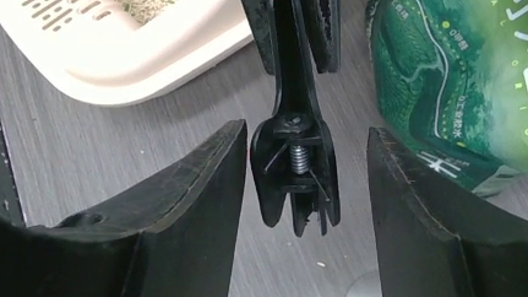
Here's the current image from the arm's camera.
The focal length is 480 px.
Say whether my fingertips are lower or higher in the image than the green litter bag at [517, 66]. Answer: lower
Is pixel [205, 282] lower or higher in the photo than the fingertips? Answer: lower
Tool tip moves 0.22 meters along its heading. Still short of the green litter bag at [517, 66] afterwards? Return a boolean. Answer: false
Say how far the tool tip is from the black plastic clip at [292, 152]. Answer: 1 centimeter
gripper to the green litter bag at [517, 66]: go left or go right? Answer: right
